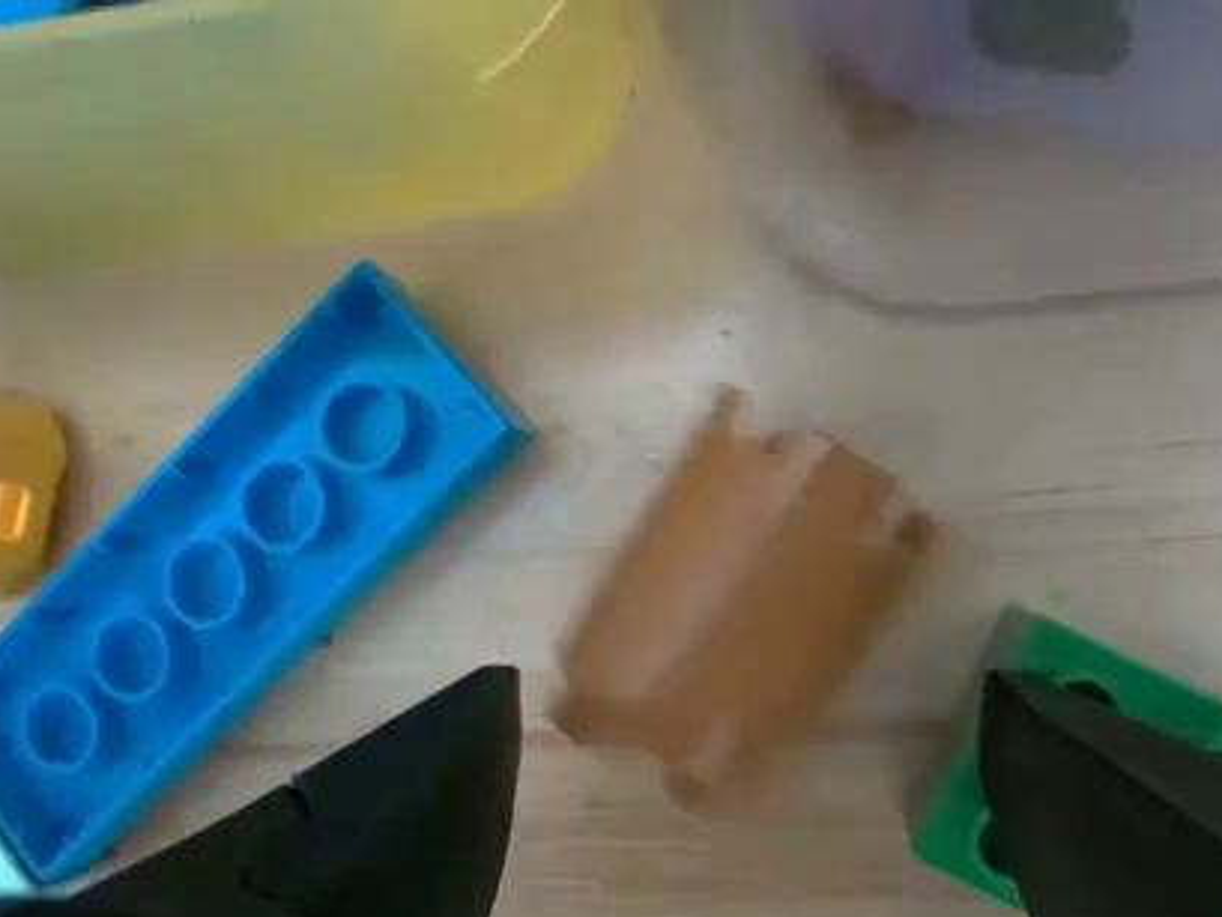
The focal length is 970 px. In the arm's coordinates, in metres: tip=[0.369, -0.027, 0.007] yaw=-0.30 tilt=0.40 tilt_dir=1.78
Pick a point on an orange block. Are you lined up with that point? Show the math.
Orange block: at (754, 583)
Where the gripper would land: (757, 706)
Gap right in the picture ~ 0.001 m
Gap up in the picture ~ 0.014 m
Picture right, in the arm's axes = (cos(yaw), sin(yaw)) = (cos(-0.30), sin(-0.30)) = (0.955, -0.296)
Picture up, in the arm's axes = (-sin(yaw), cos(yaw)) = (0.296, 0.955)
Move = gap right * picture right + gap up * picture up = 0.001 * (0.955, -0.296) + 0.014 * (0.296, 0.955) = (0.005, 0.013) m
New position = tip + move = (0.369, -0.027) + (0.005, 0.013) = (0.374, -0.014) m
Length of the move = sqrt(0.005**2 + 0.013**2) = 0.014 m
Lined up (within 0.02 m)? 0.014 < 0.02, so yes
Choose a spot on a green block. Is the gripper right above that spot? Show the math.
Green block: at (1166, 700)
Where the gripper would land: (757, 706)
Gap right in the picture ~ 0.043 m
Gap up in the picture ~ 0.002 m
Picture right, in the arm's axes = (cos(yaw), sin(yaw)) = (cos(-0.30), sin(-0.30)) = (0.955, -0.296)
Picture up, in the arm's axes = (-sin(yaw), cos(yaw)) = (0.296, 0.955)
Move = gap right * picture right + gap up * picture up = 0.043 * (0.955, -0.296) + 0.002 * (0.296, 0.955) = (0.042, -0.011) m
New position = tip + move = (0.369, -0.027) + (0.042, -0.011) = (0.411, -0.038) m
Length of the move = sqrt(0.042**2 + (-0.011)**2) = 0.043 m
Lined up (within 0.02 m)? 0.043 >= 0.02, so no
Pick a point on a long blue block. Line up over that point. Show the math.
Long blue block: at (219, 583)
Where the gripper would land: (757, 706)
Gap right in the picture ~ -0.074 m
Gap up in the picture ~ 0.013 m
Picture right, in the arm's axes = (cos(yaw), sin(yaw)) = (cos(-0.30), sin(-0.30)) = (0.955, -0.296)
Picture up, in the arm's axes = (-sin(yaw), cos(yaw)) = (0.296, 0.955)
Move = gap right * picture right + gap up * picture up = -0.074 * (0.955, -0.296) + 0.013 * (0.296, 0.955) = (-0.067, 0.034) m
New position = tip + move = (0.369, -0.027) + (-0.067, 0.034) = (0.302, 0.007) m
Length of the move = sqrt((-0.067)**2 + 0.034**2) = 0.075 m
Lined up before the move (within 0.02 m)? 0.075 >= 0.02, so no
